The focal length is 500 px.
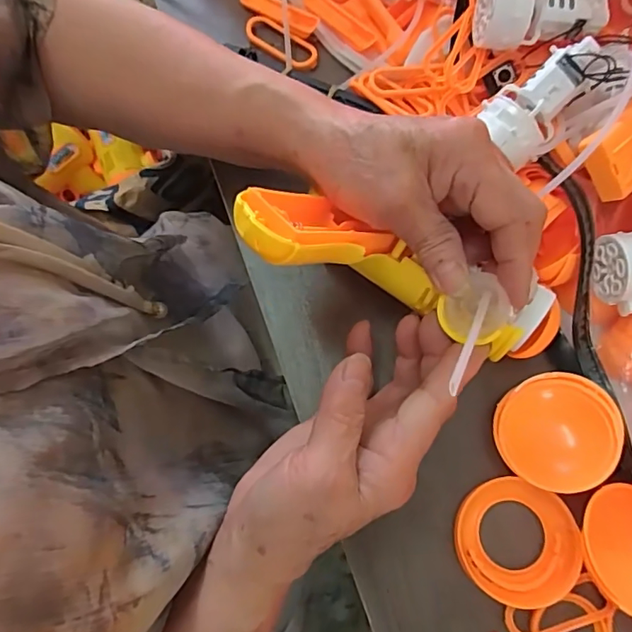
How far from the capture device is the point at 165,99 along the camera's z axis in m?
0.262

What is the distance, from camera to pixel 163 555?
0.698ft

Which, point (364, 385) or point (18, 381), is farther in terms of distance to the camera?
point (364, 385)

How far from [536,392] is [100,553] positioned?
8.20 inches

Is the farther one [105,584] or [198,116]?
[198,116]

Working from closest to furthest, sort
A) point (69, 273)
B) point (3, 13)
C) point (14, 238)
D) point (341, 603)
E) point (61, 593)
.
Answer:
point (61, 593)
point (14, 238)
point (69, 273)
point (3, 13)
point (341, 603)

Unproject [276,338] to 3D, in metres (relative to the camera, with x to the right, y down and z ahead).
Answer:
(-0.022, 0.013, 0.289)

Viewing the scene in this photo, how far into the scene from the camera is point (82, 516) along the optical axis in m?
0.179

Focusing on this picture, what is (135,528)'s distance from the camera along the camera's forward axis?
0.687ft

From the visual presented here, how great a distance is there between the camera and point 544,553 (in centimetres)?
24.2

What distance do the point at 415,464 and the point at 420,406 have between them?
0.99 inches

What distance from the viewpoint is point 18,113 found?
0.926 ft

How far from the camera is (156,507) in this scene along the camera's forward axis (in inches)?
9.05

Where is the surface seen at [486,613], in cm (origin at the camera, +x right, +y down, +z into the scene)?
(8.4, 14.6, 23.7)

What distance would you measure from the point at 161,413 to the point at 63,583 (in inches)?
4.37

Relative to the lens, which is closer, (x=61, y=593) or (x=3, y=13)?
(x=61, y=593)

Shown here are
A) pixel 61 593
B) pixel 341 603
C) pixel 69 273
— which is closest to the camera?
pixel 61 593

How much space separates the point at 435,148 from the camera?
0.207 m

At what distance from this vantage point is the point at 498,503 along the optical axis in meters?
0.252

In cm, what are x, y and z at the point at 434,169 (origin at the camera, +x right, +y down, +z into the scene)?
(5.0, -6.1, 21.1)

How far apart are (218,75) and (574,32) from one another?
190 mm

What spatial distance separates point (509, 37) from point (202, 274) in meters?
0.264

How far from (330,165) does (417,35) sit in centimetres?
15.2
